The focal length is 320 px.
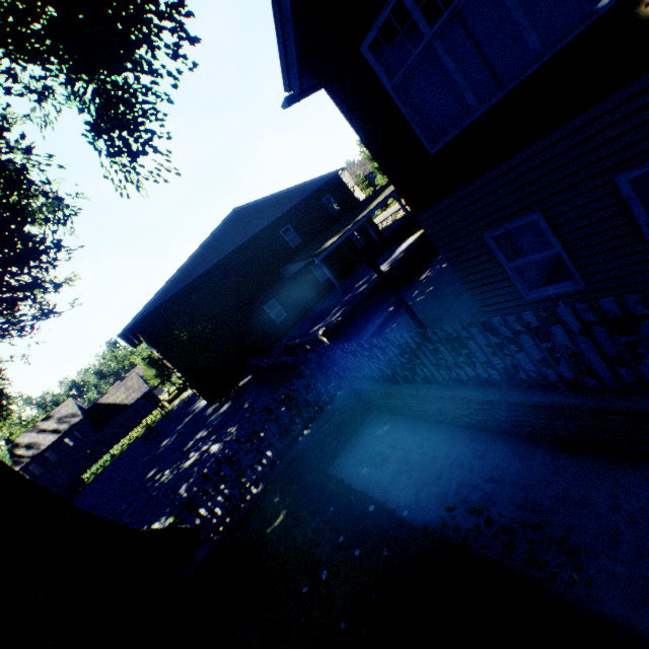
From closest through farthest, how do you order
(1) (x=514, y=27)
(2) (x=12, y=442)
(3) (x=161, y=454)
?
(1) (x=514, y=27)
(3) (x=161, y=454)
(2) (x=12, y=442)

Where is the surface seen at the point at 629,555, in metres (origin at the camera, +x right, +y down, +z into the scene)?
(3.11, 2.35, 3.31)

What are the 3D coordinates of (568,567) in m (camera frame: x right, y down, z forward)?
(2.67, 2.66, 3.56)

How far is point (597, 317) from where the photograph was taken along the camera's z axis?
3.19 meters

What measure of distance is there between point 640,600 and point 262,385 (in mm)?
14165

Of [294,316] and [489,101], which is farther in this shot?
[294,316]

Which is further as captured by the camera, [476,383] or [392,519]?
[476,383]

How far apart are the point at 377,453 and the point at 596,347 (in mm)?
5041

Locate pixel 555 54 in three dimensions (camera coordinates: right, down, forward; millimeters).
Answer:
(2791, -3269, 3926)

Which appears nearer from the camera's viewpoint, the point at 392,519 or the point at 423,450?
the point at 392,519

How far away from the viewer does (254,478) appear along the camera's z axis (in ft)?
24.7

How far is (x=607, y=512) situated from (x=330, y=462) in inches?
223

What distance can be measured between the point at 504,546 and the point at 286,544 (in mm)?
3625

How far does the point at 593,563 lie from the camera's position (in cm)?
345

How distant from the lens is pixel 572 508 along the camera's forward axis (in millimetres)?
3971

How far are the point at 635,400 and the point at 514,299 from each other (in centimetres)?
347

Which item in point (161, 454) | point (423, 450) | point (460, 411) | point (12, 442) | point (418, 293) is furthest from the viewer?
point (12, 442)

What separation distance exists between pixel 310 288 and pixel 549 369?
22.1 m

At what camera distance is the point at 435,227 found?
6715 mm

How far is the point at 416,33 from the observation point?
24.3 feet

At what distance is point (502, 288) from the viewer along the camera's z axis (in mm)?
6629

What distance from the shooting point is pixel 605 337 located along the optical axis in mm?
3260

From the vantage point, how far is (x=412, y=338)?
5.57m
